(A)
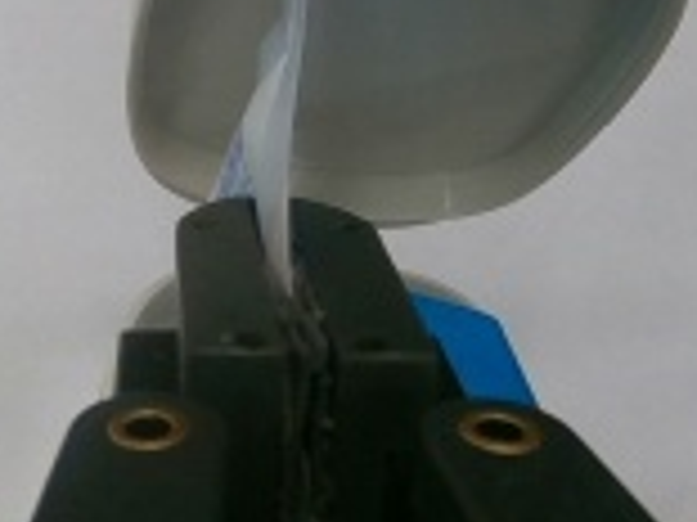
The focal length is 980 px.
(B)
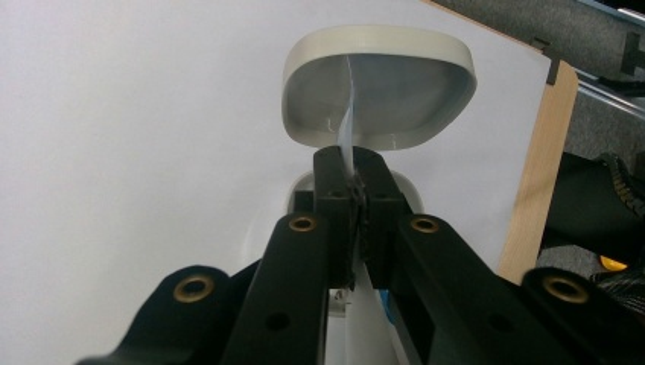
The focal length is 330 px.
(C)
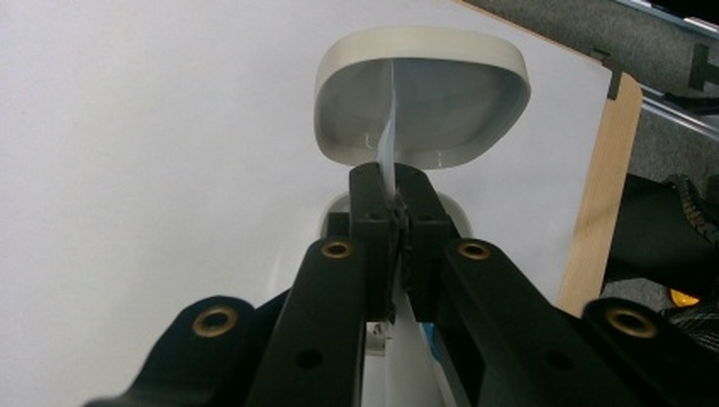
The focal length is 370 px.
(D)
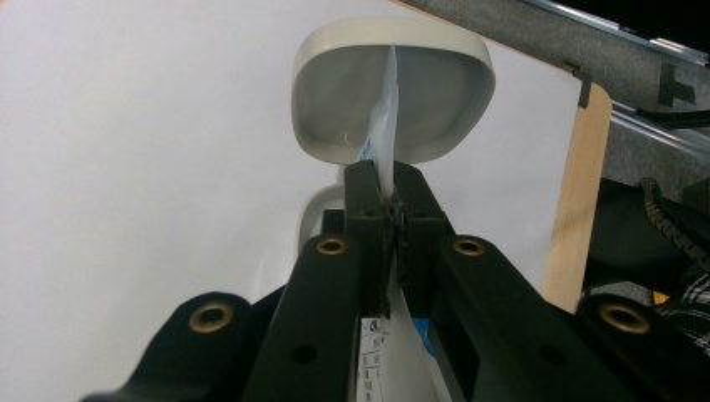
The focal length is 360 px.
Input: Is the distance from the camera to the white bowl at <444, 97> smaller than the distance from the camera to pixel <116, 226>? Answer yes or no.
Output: Yes.
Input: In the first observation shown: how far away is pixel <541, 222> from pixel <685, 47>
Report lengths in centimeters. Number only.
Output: 10.2
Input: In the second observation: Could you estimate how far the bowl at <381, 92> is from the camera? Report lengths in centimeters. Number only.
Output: 13.3
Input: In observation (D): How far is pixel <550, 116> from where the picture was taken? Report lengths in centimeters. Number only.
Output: 33.6
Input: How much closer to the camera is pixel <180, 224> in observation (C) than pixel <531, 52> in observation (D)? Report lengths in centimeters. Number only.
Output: 91.1
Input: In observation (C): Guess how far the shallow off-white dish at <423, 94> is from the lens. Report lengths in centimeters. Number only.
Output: 13.0
